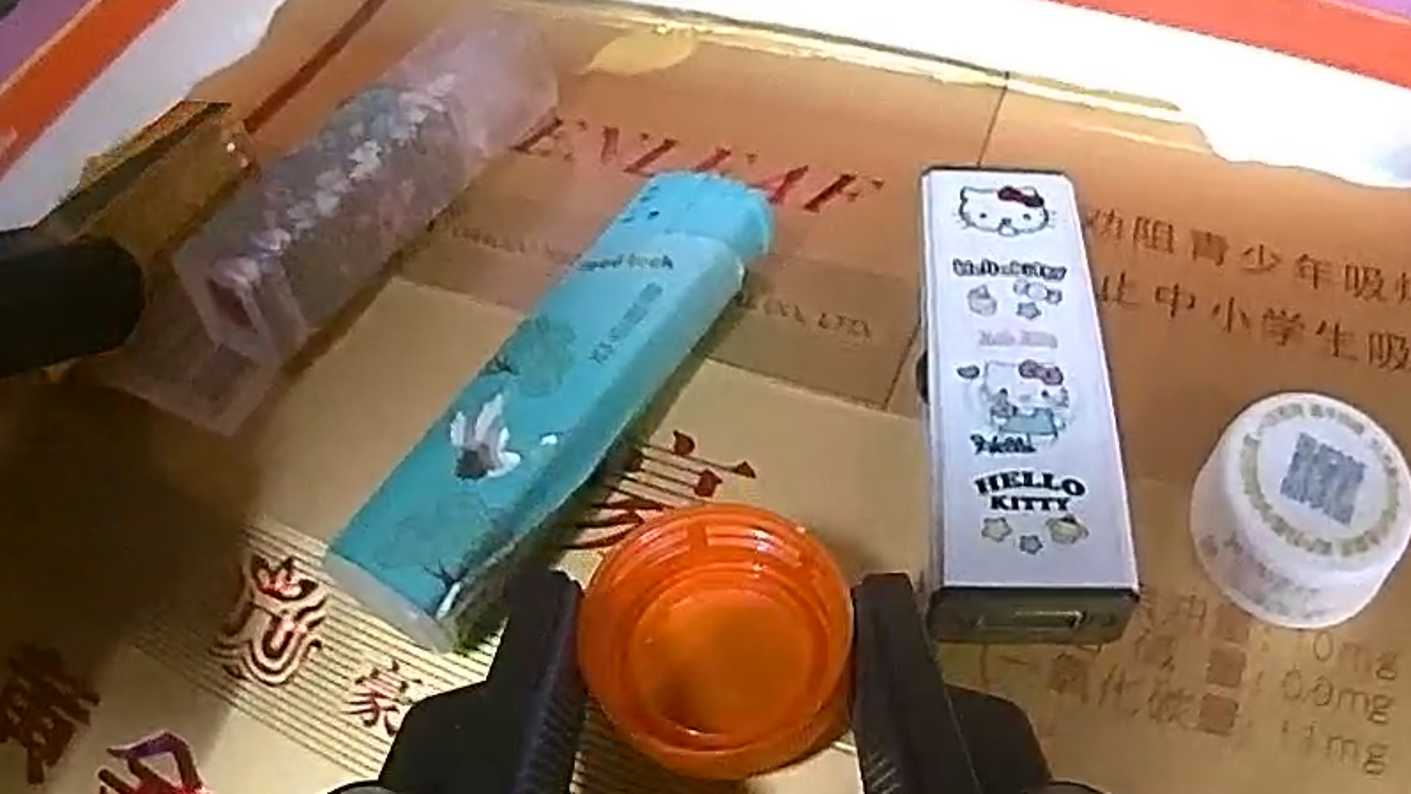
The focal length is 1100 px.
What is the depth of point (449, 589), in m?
0.127
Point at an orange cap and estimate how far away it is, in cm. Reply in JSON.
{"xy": [720, 623], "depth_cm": 12.0}
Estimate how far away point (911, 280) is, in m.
0.169
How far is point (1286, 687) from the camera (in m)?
0.119
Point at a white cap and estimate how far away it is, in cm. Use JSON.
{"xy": [1298, 511], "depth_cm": 12.1}
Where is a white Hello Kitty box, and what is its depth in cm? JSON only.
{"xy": [1033, 550], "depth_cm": 12.1}
